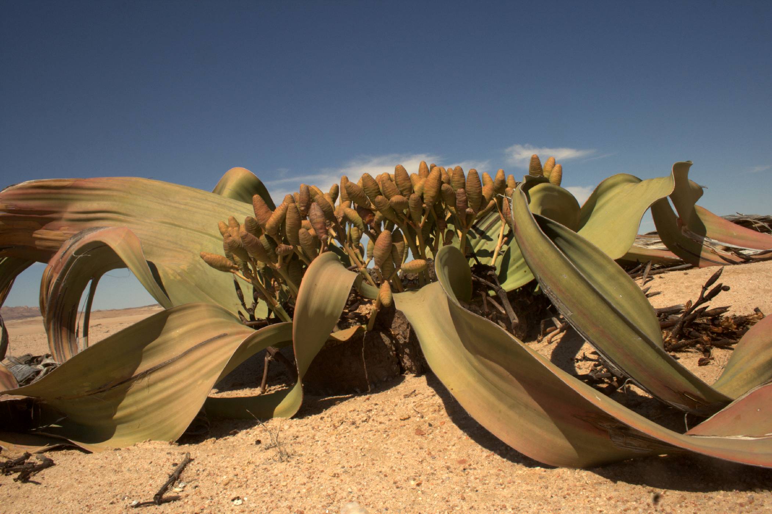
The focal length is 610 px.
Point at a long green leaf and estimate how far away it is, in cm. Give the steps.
Position in the image: (607, 309)
Edge pixels: (512, 200), (705, 414)
Size in pixels = √((705 − 512)² + (414 − 200)²) = 288 px
Physical size ≈ 37.0 cm
Distance from the camera = focal length × physical size ÷ size in pixels = 610 × 37.0 ÷ 288 = 78.4 cm
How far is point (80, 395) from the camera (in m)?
0.944
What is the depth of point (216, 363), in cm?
95.7
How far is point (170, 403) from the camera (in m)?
0.951
